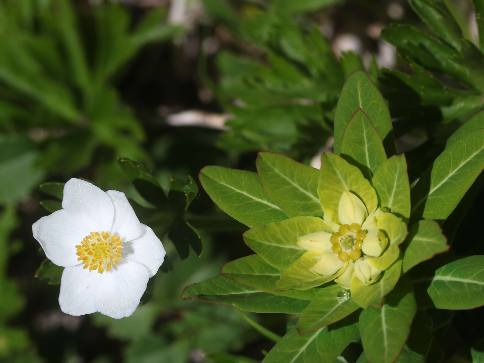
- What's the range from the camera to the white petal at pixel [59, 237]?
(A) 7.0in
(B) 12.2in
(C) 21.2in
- (A) 7.0in
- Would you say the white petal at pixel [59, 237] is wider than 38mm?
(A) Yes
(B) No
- (B) No
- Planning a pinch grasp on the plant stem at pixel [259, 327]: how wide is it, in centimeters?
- 0.2cm
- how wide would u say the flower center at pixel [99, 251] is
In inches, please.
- 0.5in
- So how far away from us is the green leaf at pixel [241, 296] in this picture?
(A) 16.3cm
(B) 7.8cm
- (A) 16.3cm
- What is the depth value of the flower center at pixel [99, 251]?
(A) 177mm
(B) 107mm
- (A) 177mm
